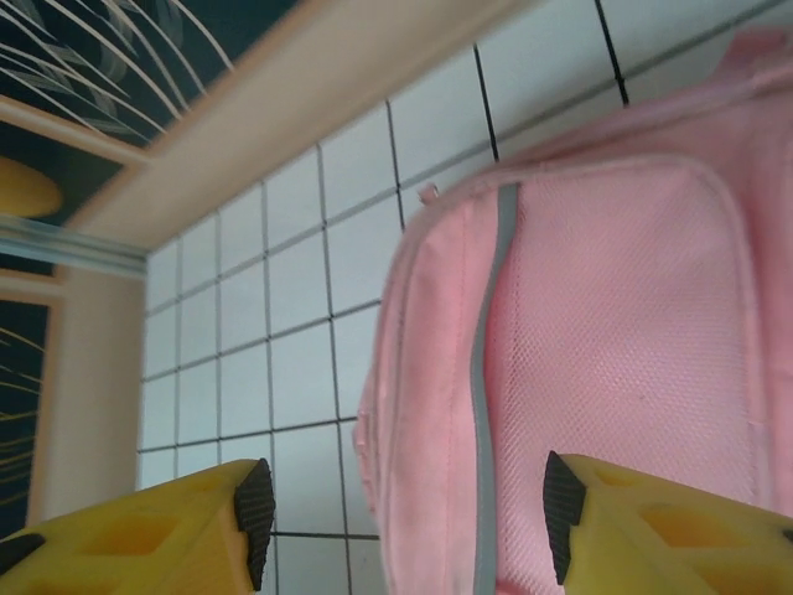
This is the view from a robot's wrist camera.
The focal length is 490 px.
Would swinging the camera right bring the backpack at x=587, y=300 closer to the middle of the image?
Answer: Yes.
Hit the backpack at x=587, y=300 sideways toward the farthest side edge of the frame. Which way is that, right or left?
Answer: Left.
